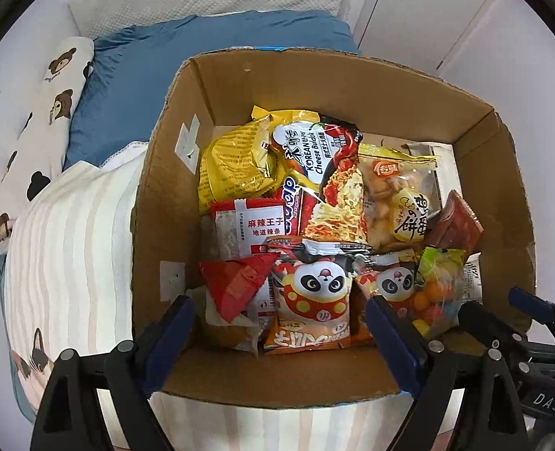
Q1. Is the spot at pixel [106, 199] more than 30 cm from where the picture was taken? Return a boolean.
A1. false

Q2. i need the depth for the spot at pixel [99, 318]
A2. 18.8 cm

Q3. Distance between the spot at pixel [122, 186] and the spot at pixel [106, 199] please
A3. 2.4 cm

